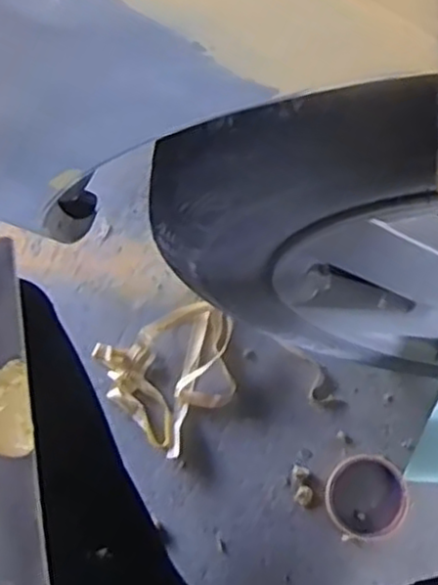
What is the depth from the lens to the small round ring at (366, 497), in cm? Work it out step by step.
Edges: (365, 454), (365, 540)
Real span parallel to the image plane ≈ 9.6 cm
Apparent span = 540 − 454 = 86 px
Focal length ≈ 710 px
Depth = focal length × real span ÷ apparent span = 710 × 9.6 ÷ 86 = 79.3 cm
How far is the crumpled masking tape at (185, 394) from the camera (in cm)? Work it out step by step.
Edges: (106, 393), (230, 338)
Real span parallel to the image plane ≈ 15.7 cm
Apparent span = √((230 − 106)² + (393 − 338)²) = 136 px
Depth = focal length × real span ÷ apparent span = 710 × 15.7 ÷ 136 = 82.0 cm
